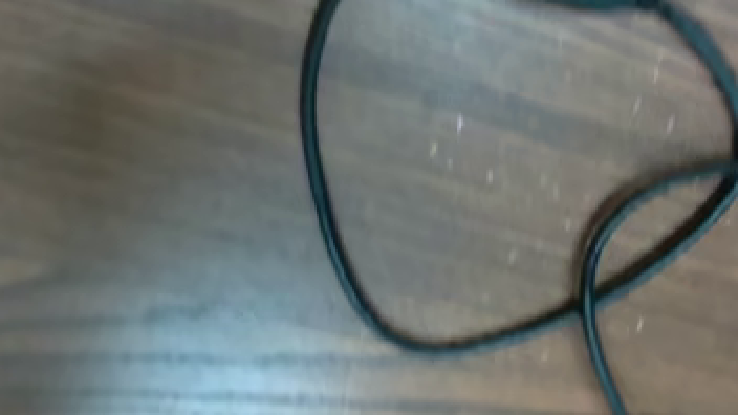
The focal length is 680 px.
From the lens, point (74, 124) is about 200 mm away.
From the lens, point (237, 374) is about 233 mm away.
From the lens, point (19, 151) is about 200 mm away.
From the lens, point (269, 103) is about 205 mm away.
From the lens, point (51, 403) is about 228 mm away.
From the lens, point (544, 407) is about 251 mm away.
